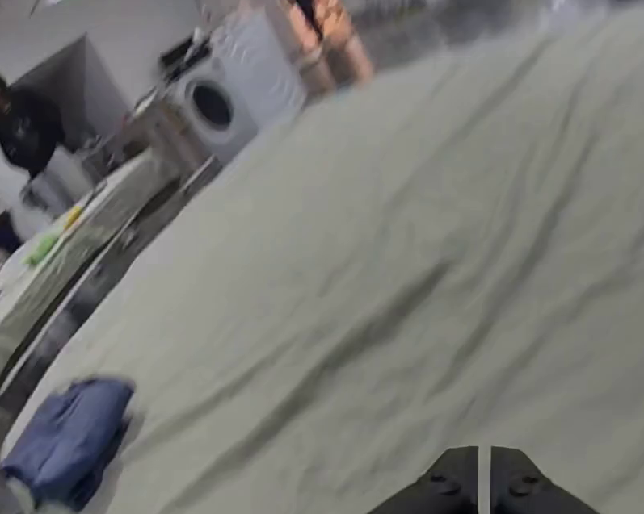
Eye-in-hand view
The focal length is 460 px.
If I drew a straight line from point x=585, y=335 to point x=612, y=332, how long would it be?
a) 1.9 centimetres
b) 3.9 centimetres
a
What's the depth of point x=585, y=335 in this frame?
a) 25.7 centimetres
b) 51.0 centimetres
a
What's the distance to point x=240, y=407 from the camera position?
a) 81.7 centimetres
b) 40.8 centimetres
b
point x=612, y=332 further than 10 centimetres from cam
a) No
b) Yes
b
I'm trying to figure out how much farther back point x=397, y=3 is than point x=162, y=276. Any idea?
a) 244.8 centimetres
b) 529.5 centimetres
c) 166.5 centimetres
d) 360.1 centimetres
b
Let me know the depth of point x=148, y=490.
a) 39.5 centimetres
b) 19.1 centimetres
a
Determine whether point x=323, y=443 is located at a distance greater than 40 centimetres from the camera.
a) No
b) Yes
a
